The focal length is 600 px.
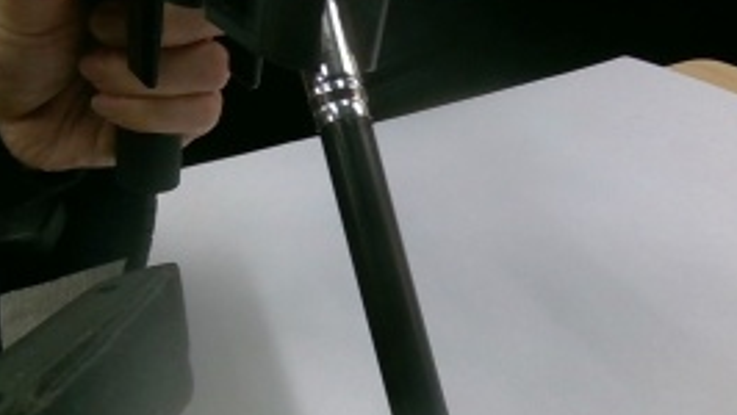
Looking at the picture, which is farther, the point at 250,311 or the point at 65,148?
the point at 250,311

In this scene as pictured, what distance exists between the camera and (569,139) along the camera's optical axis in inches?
18.70

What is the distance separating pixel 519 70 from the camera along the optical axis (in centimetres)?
114.5

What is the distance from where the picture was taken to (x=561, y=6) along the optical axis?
1.108 meters

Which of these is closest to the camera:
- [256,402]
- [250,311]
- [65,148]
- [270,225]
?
[65,148]

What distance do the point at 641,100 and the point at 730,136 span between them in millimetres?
98

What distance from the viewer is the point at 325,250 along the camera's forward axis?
1.309 ft

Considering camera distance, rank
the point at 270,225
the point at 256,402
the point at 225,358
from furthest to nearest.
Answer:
the point at 270,225, the point at 225,358, the point at 256,402

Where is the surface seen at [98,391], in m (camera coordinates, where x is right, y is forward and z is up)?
(-0.029, 0.067, -0.020)

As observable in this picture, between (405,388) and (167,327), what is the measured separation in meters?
0.055

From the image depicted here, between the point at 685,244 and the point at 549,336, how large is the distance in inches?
4.36

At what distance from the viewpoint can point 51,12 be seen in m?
0.201

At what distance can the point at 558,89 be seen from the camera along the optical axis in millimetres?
572

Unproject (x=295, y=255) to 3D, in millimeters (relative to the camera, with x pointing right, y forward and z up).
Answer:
(-47, 399, -32)

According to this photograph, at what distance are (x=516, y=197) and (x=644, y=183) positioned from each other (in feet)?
0.286

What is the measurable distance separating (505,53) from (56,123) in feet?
3.248

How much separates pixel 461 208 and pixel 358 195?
0.297m

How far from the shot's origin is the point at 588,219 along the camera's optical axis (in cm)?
37.3

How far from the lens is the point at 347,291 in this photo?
1.164ft

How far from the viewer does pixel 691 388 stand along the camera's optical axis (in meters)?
0.246

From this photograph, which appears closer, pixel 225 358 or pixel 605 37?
pixel 225 358

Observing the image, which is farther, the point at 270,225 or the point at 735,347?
the point at 270,225

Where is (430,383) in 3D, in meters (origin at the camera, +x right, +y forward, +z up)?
(0.013, 0.122, -0.036)
